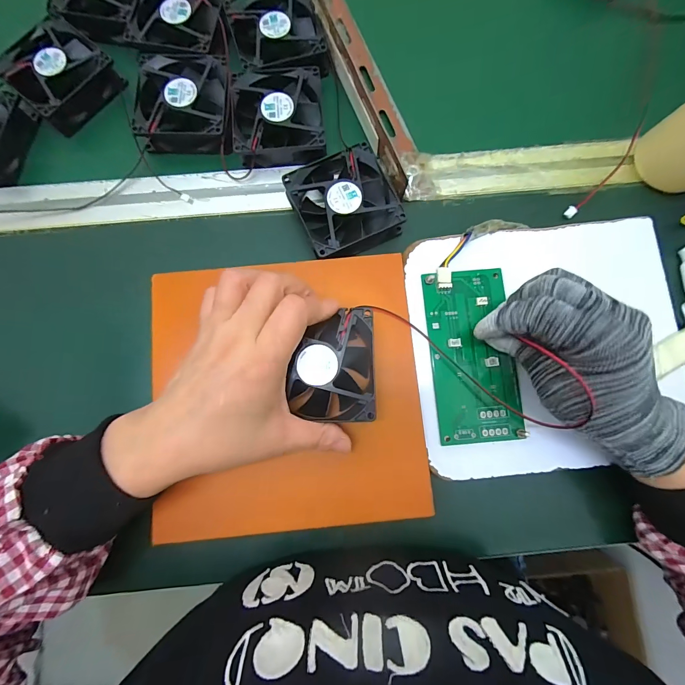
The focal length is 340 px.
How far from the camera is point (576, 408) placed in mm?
206

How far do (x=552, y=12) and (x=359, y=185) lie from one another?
36.4 centimetres

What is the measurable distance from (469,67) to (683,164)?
1.113ft

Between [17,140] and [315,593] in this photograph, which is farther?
[17,140]

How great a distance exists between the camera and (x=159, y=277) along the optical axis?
0.272 m

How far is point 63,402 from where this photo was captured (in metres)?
0.568

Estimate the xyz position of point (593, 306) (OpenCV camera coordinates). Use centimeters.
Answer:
(14.4, -2.0, 19.3)

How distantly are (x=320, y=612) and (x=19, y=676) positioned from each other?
184 millimetres

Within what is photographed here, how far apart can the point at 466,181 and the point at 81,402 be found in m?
0.694

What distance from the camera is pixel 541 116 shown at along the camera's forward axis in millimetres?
454

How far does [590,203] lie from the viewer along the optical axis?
0.298 meters

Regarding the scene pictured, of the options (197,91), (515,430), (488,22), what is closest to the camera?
(515,430)

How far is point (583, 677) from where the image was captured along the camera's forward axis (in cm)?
17.3

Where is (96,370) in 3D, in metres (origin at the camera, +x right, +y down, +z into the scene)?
(-0.453, 0.051, 0.620)

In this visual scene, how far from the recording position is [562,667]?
0.567 feet

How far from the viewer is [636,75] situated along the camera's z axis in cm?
36.1

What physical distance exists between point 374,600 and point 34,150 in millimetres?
465

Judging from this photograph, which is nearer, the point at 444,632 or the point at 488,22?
the point at 444,632

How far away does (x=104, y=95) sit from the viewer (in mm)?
314

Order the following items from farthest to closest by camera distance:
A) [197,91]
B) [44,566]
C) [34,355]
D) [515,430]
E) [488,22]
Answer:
[34,355]
[488,22]
[197,91]
[515,430]
[44,566]

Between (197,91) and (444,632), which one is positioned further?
(197,91)

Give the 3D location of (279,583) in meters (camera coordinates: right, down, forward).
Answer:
(-0.040, 0.152, 0.213)

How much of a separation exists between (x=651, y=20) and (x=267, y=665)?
624 millimetres
